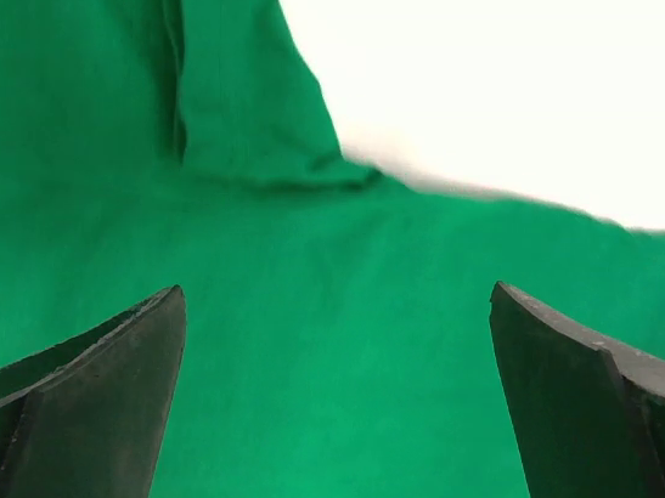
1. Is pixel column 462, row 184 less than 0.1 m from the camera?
no
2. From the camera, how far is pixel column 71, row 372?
0.089 m
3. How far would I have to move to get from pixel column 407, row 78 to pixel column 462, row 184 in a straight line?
0.056 m
